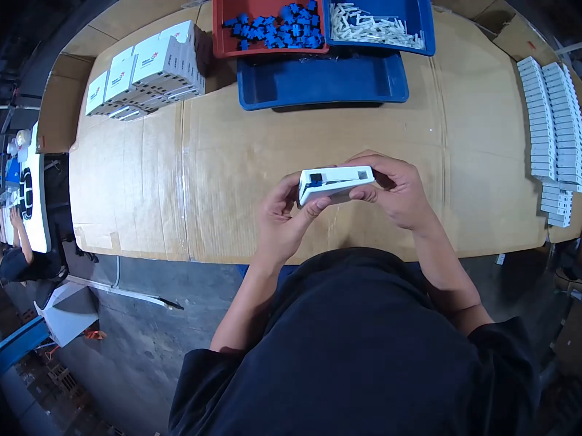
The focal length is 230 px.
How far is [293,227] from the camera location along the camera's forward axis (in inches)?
11.35

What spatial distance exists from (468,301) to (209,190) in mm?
587

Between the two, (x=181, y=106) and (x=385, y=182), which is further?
(x=181, y=106)

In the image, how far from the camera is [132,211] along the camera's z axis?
50.8 cm

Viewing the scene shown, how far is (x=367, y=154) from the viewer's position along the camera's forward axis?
0.849 feet

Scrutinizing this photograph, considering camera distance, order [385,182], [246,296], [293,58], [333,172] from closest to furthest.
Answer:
[333,172]
[385,182]
[246,296]
[293,58]

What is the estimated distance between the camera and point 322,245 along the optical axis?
0.481m

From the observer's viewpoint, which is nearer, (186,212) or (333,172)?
(333,172)

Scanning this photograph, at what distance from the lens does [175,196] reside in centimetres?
49.4

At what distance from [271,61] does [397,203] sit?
40.5 centimetres

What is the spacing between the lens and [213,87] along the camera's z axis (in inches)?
17.37

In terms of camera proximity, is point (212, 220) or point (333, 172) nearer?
point (333, 172)

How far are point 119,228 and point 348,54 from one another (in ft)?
2.501

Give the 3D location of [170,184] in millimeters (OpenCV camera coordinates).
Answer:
(-295, -83, 490)

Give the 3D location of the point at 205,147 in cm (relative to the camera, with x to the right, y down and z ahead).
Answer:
(-19.4, -16.0, 46.8)

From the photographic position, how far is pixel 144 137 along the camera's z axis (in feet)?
1.563

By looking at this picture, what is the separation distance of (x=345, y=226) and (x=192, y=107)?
45.5 centimetres

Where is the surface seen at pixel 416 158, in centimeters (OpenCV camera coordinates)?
(27.9, -13.4, 43.4)

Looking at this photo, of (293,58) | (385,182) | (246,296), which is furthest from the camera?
(293,58)

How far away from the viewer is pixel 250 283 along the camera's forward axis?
1.112ft

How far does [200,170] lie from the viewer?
479 mm

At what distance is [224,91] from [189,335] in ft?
5.463

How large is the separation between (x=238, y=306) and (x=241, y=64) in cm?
47.4
